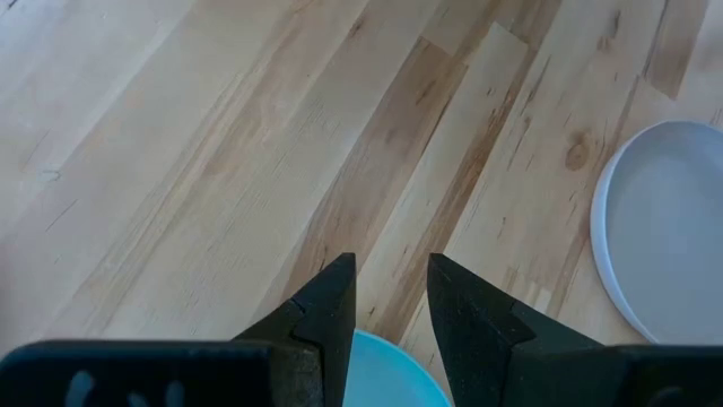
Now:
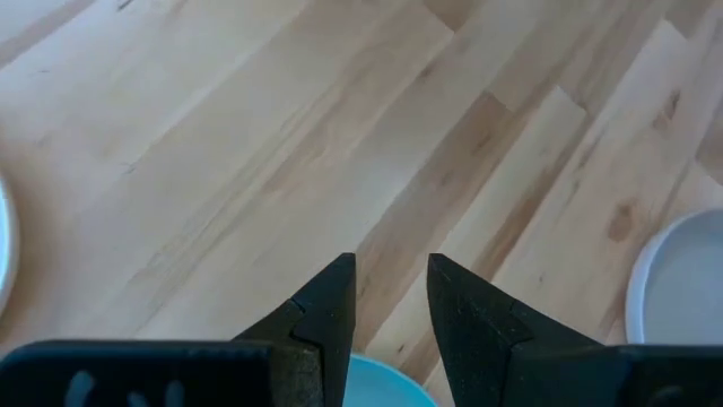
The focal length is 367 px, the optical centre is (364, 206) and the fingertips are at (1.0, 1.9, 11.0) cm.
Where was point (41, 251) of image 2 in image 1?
out of view
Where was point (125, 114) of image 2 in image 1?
[40, 120]
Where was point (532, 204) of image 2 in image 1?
[485, 146]
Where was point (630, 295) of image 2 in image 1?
[594, 222]
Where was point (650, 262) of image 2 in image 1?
[608, 185]
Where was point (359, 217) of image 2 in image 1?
[310, 186]
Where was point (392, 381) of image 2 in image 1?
[369, 345]
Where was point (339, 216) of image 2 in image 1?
[288, 188]
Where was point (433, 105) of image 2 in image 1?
[369, 60]
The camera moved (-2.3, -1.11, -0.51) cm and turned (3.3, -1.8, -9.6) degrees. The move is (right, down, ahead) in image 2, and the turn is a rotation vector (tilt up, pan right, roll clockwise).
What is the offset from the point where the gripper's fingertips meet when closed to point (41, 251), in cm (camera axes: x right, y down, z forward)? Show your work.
In image 1: out of view, so can't triangulate
Depth ≈ 19.7 cm
Right of the camera ≈ -17.6 cm
Down from the camera ≈ 2.4 cm
Offset = (right, down, depth) - fingertips = (-17.6, 2.4, 19.7) - (1.0, 1.9, 11.0) = (-18.6, 0.5, 8.7) cm
Between the fingers? no
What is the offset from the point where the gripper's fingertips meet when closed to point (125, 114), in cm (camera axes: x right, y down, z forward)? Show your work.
In image 1: (40, 120)
Lens distortion: small
Without the rotation = (40, 120) rotated by (-3.3, 1.8, 9.6) degrees = (81, 94)
Shift in x = 81 - 125 = -44 px
Pixels from centre = 81 - 364 = -283 px
Depth = (focal length × move right - pixels from centre × move ahead) / shift = (367 × (-2.3) - (-283) × (-0.51)) / (-44) = (-844.1 - 144.33) / (-44) = -988.43 / (-44) = 22.5 cm
Right of the camera ≈ -14.8 cm
Down from the camera ≈ -5.7 cm
Offset = (right, down, depth) - fingertips = (-14.8, -5.7, 22.5) - (1.0, 1.9, 11.0) = (-15.8, -7.6, 11.5) cm
Between the fingers? no
